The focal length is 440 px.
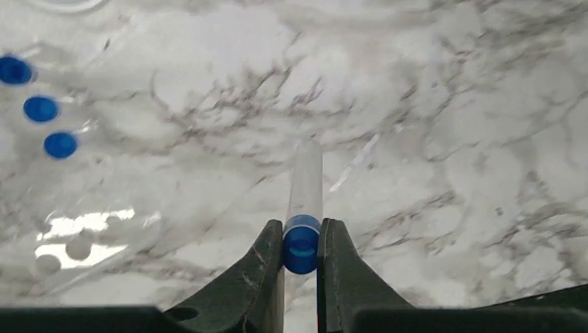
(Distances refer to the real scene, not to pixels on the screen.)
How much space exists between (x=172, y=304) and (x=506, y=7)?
1.166 ft

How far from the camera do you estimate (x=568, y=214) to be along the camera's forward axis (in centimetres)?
40.6

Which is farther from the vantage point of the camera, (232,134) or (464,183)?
(464,183)

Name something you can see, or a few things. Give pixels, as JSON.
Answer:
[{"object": "thin blue-capped clear tube", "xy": [305, 192]}]

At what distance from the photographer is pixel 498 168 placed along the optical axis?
377mm

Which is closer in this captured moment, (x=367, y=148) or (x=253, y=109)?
(x=253, y=109)

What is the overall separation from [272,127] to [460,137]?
0.530ft

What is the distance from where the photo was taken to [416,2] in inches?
13.06

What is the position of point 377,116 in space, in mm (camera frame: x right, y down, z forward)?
(66, -39, 341)

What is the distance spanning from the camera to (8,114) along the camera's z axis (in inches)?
11.14

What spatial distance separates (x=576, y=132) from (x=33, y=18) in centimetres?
44.3

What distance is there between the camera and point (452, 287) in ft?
1.270

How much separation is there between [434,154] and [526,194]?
11.0 cm

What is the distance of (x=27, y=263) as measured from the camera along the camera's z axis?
301mm

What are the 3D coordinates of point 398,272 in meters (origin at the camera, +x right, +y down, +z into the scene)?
(0.091, 0.092, 0.371)

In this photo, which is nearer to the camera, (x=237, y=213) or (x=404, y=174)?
(x=237, y=213)

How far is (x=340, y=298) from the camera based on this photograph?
0.263 feet

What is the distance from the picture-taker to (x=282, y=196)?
1.097ft
